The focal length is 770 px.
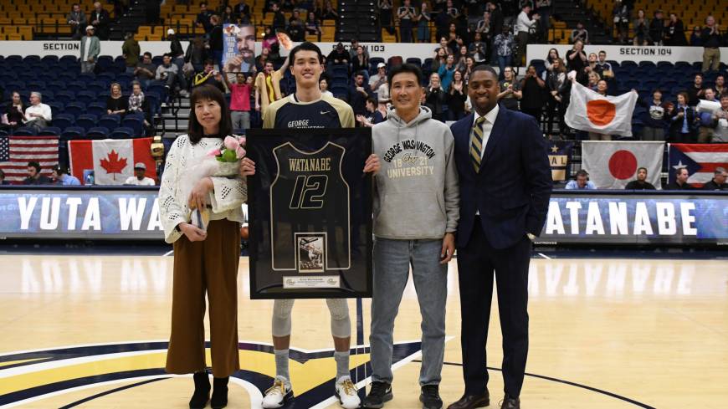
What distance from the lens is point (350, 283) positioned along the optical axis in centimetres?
445

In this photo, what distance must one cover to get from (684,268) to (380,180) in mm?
6196

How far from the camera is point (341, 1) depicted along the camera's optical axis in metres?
20.7

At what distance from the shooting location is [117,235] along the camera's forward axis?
1051 centimetres

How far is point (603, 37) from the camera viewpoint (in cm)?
1978

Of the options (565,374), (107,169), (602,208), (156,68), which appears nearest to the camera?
(565,374)

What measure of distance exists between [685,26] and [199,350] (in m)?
19.9

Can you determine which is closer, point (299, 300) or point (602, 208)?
point (299, 300)

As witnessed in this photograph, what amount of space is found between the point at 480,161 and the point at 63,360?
329 centimetres

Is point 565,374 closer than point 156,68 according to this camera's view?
Yes

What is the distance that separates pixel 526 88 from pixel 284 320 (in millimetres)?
10848

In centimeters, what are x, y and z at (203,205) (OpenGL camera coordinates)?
(-90, 0, -432)

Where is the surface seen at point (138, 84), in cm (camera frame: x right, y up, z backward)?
(-451, 241, -1541)

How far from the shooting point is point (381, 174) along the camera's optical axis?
446 cm

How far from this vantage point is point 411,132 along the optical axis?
175 inches

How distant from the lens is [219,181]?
14.2 feet

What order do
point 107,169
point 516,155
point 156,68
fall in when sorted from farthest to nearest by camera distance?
point 156,68 → point 107,169 → point 516,155

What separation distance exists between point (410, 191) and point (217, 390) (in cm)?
163

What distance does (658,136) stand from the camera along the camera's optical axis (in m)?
14.2

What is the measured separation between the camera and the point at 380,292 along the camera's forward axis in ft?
14.9

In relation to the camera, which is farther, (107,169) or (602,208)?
(107,169)

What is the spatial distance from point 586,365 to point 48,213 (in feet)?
26.1

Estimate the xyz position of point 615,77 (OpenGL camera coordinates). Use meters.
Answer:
(5.35, 2.71, -16.41)
